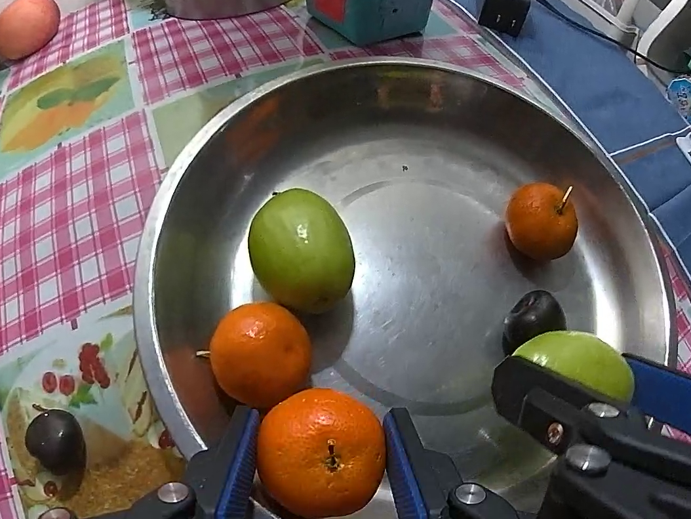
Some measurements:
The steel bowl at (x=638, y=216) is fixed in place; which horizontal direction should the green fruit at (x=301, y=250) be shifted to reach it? right
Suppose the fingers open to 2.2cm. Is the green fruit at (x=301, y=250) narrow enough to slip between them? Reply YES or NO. NO
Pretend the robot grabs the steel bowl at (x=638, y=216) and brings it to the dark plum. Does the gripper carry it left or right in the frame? left
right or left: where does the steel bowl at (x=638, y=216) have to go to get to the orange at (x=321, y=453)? left
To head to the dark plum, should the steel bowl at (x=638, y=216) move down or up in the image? down
